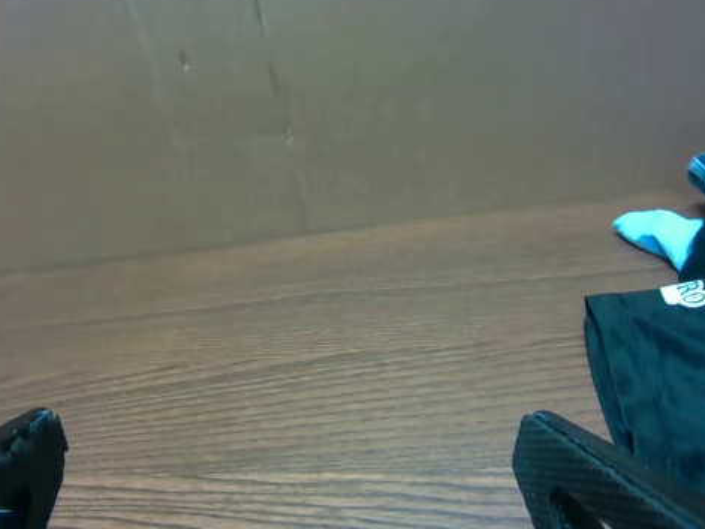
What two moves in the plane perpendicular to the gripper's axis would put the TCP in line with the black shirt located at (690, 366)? Move 25.4 centimetres right and 11.8 centimetres down.
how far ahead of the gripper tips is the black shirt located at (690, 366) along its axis 17.9 centimetres.
